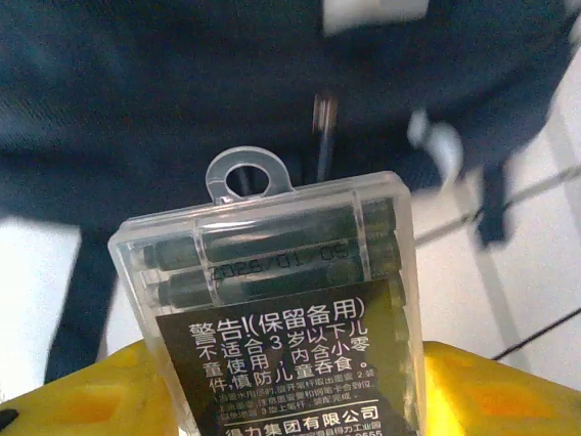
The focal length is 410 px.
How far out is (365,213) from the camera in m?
0.069

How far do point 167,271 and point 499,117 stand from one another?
0.213m

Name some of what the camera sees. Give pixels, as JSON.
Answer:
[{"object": "blurred bag", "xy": [164, 90]}]

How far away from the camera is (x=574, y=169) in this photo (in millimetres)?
312

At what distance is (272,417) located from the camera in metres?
0.079

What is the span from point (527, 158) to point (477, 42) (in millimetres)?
140

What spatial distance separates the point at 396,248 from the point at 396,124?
0.149 m

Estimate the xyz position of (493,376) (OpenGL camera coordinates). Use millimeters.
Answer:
(36, -28, -71)

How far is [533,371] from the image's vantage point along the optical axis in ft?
0.965

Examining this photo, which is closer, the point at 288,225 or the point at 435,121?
the point at 288,225

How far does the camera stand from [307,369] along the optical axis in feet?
0.250

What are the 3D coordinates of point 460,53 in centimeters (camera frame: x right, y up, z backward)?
(8.3, 8.0, -19.7)

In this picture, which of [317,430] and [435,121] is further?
[435,121]

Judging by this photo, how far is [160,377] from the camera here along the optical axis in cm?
7.5

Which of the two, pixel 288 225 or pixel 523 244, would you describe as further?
pixel 523 244

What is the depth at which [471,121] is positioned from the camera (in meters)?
0.216

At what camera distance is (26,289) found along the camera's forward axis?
0.208 m
